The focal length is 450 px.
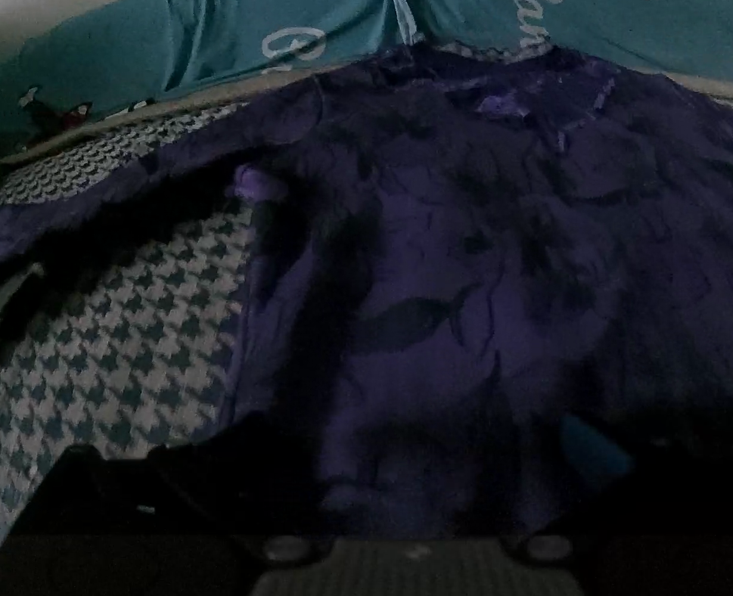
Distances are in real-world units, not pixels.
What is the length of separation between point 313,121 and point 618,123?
0.865ft

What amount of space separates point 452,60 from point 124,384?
0.411 metres

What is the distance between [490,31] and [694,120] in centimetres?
24.9

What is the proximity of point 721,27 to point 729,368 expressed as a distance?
0.587 metres

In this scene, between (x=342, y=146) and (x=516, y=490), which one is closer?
(x=516, y=490)

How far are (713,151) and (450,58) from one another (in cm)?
27.5

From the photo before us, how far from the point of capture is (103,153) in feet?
1.353

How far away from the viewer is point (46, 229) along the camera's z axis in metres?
0.244

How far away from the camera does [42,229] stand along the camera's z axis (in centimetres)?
24.3

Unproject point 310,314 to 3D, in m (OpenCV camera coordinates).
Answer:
(-0.026, 0.008, 0.209)

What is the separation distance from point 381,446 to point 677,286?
0.583 feet

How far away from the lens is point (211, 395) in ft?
0.631

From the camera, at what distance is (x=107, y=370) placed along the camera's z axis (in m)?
0.209

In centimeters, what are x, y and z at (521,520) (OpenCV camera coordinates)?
(5.1, 7.5, 13.1)

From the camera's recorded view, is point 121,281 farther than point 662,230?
Yes

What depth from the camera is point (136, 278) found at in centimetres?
26.2

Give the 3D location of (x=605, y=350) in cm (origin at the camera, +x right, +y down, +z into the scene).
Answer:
(10.3, 2.3, 17.2)

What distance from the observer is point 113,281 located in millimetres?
262

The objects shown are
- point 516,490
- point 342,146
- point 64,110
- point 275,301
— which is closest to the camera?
point 516,490

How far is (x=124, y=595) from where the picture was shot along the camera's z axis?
0.149 feet

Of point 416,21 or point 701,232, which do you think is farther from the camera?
point 416,21

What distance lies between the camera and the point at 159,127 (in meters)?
0.435

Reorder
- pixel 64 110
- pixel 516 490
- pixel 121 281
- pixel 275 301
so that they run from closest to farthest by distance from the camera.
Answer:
pixel 516 490 < pixel 275 301 < pixel 121 281 < pixel 64 110
